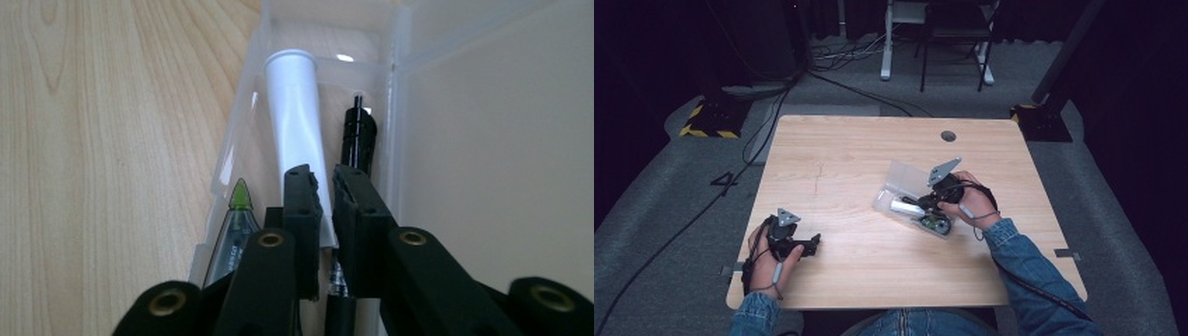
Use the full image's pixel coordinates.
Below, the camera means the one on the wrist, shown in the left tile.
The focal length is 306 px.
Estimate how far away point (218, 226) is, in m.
0.14
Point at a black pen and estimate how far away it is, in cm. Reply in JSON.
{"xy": [359, 137], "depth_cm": 14.3}
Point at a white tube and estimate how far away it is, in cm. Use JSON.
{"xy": [297, 119], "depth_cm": 11.9}
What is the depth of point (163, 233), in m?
0.14
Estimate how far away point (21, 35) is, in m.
0.17
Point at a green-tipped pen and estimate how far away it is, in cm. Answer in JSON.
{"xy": [239, 210], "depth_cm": 12.1}
